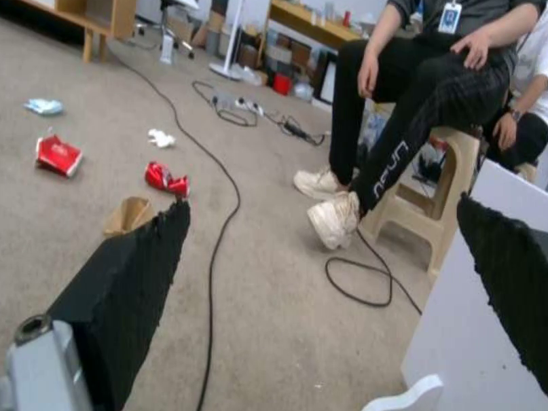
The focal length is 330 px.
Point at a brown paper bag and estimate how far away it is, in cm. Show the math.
Pixel: (128, 214)
Edges: (103, 227), (151, 203)
Size in the image = √((151 - 103)² + (227 - 203)²) = 54 px
Actual size ≈ 11.6 cm
Depth = focal length · actual size / size in the image = 330 · 11.6 / 54 = 70.9 cm
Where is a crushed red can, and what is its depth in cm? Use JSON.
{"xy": [166, 178], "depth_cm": 102.2}
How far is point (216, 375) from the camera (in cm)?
59.3
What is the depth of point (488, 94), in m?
1.127
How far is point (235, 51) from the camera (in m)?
3.547
